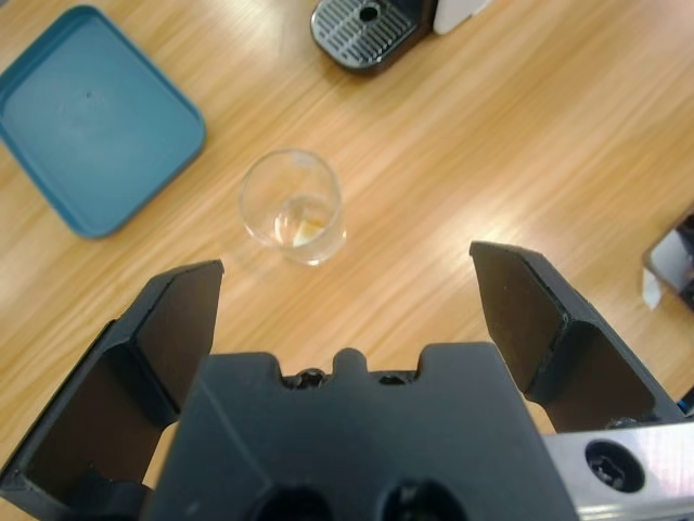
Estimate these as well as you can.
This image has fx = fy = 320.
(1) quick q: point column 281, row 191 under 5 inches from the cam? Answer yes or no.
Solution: no
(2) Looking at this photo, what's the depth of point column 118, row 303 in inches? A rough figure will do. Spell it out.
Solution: twelve inches
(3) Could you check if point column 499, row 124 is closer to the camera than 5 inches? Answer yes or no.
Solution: no
